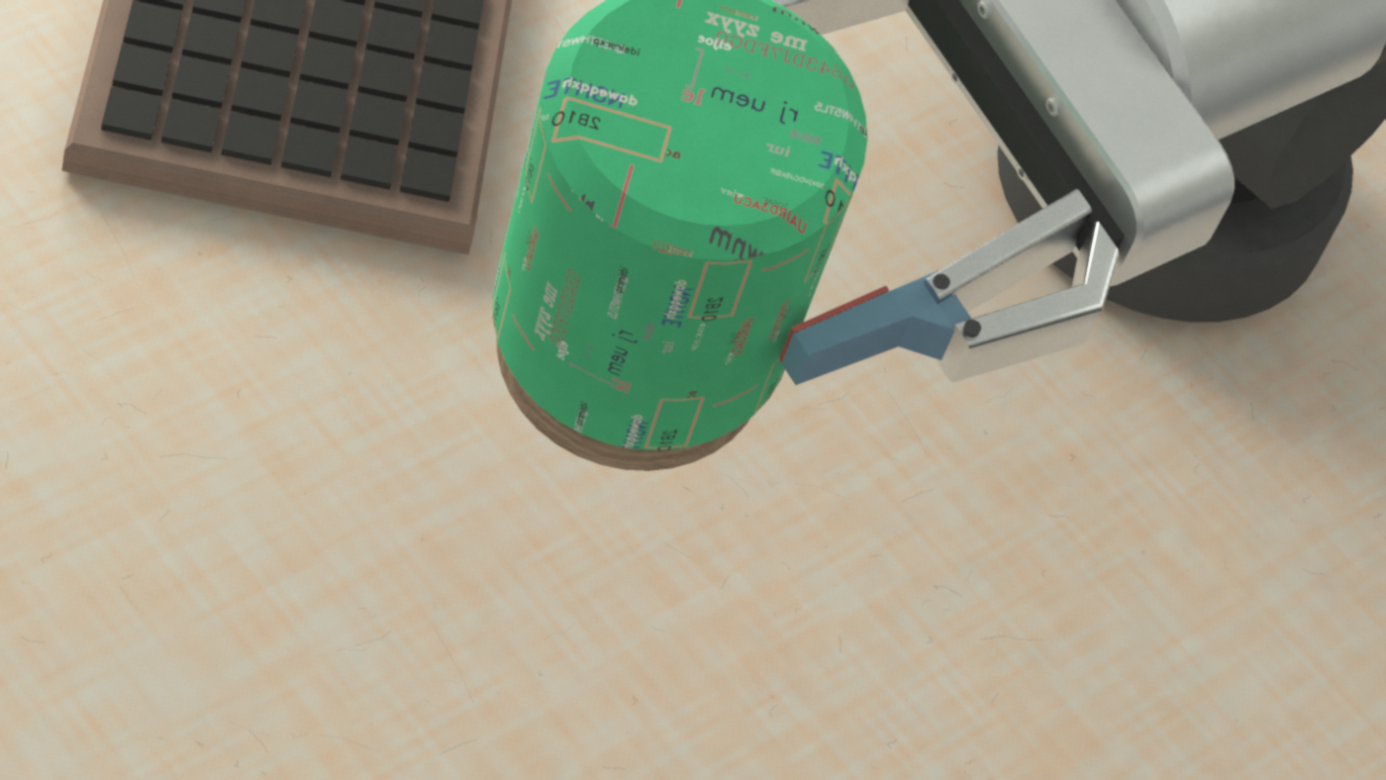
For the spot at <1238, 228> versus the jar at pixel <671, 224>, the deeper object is the spot at <1238, 228>.
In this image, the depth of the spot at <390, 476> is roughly 114 centimeters.
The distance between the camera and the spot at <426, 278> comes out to 119 centimeters.
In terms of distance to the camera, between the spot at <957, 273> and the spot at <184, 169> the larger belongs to the spot at <184, 169>.
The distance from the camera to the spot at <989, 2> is 100 centimeters.
